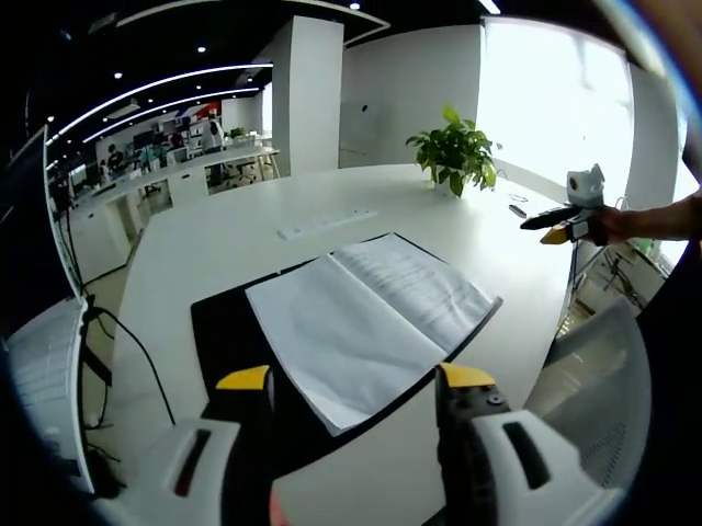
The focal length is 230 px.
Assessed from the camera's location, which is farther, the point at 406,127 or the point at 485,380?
the point at 406,127

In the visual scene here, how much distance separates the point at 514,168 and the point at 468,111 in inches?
32.32

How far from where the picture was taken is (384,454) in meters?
0.179

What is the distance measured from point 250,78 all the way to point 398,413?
7714 millimetres

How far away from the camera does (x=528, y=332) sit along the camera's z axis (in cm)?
30.7

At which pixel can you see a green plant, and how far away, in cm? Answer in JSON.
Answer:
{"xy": [454, 155], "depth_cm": 75.9}

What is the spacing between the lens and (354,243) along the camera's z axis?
0.524 meters

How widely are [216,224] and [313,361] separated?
1.820ft

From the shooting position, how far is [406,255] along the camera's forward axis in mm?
479

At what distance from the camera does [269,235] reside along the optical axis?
1.814 ft

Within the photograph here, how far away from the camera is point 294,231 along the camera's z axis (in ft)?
1.869

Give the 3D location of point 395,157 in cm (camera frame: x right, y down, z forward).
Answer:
(57.1, -146.3, 291.4)

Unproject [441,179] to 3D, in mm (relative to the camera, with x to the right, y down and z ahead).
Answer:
(345, -333, 824)

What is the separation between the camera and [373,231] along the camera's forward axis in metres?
0.580

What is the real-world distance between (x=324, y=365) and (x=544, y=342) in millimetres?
372

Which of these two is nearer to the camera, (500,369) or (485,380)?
(485,380)

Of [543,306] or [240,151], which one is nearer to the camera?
[543,306]

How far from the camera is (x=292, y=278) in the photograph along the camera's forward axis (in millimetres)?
407
